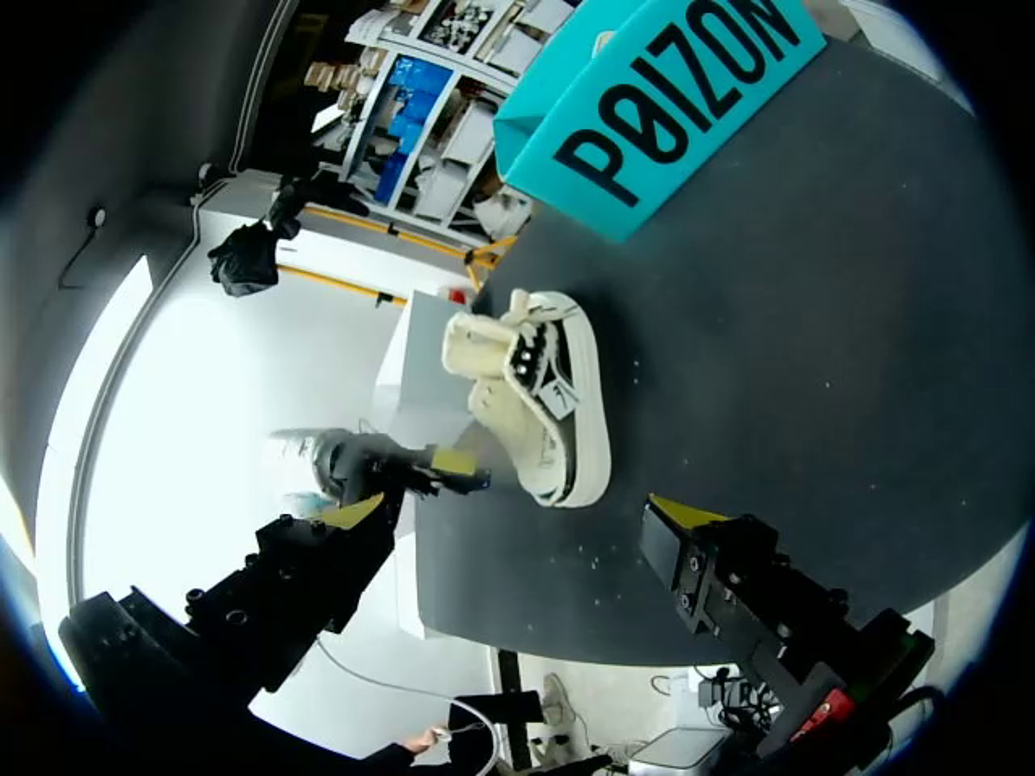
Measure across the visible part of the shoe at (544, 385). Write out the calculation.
Physical size ≈ 18.5 cm
Edge pixels: (500, 319), (607, 481)
Size in pixels = √((607 - 500)² + (481 - 319)²) = 194 px
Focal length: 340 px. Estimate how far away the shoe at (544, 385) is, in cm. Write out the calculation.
Depth = focal length · physical size / size in pixels = 340 · 18.5 / 194 = 32.4 cm
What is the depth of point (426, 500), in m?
0.751
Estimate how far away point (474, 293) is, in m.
2.490
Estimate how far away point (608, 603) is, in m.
0.254
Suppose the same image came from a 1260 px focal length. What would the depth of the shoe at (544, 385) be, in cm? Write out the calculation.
Depth = focal length · physical size / size in pixels = 1260 · 18.5 / 194 = 120.2 cm
